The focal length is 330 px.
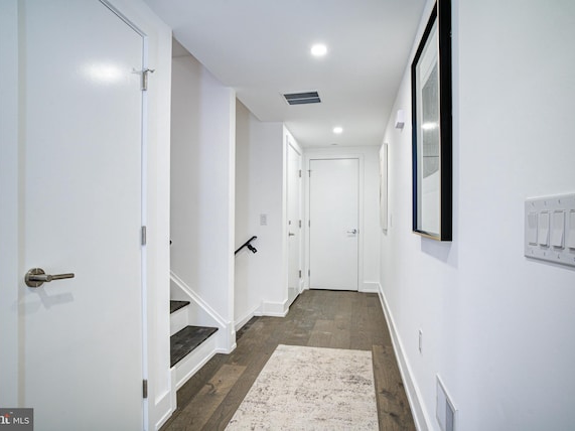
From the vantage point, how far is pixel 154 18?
72.7 inches

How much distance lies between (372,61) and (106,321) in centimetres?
232

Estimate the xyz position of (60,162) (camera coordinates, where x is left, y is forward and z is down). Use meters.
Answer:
(0.86, 1.26, -0.20)

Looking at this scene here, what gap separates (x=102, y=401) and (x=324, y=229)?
4.38m

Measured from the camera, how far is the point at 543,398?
2.08ft

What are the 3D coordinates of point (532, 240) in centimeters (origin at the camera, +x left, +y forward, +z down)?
(-50, 68, 5)

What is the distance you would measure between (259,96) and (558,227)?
2.89 m

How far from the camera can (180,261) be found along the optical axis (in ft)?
10.1

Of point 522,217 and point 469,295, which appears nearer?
point 522,217

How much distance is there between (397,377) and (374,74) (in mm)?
2327

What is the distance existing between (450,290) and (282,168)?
9.68ft

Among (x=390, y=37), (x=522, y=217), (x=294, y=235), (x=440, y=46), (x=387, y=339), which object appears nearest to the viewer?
(x=522, y=217)

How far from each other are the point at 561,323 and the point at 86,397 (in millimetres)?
1633

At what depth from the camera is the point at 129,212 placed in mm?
1657

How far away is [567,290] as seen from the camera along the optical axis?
0.57 metres

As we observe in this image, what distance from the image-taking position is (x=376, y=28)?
1980 millimetres

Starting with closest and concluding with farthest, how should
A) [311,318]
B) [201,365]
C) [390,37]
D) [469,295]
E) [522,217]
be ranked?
[522,217]
[469,295]
[390,37]
[201,365]
[311,318]

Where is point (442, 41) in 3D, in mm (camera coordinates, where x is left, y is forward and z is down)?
(-600, 1289, -672)

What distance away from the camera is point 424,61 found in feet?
5.44

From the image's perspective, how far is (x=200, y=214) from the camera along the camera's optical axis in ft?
9.84

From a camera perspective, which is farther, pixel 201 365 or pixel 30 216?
pixel 201 365

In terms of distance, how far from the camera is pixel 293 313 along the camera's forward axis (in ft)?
13.7
